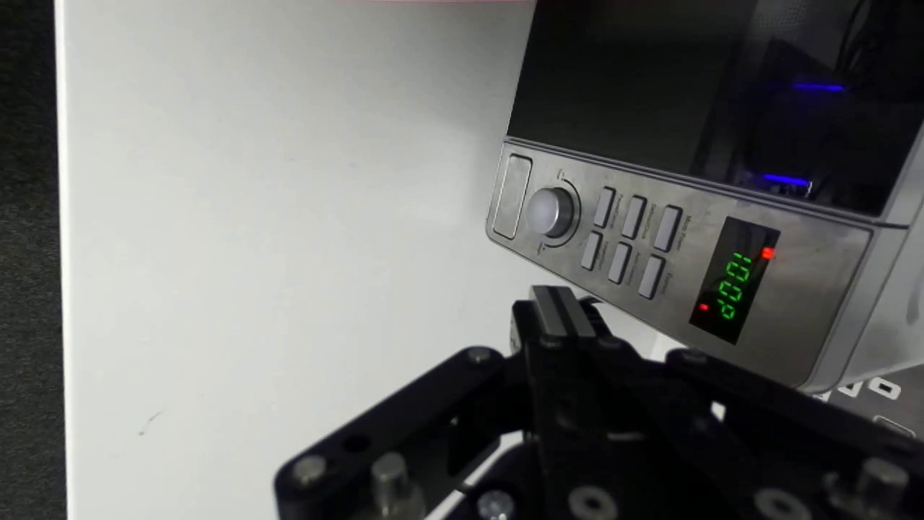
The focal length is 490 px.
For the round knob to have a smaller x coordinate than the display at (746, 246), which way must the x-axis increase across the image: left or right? Right.
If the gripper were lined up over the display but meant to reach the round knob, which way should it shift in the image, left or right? Left.
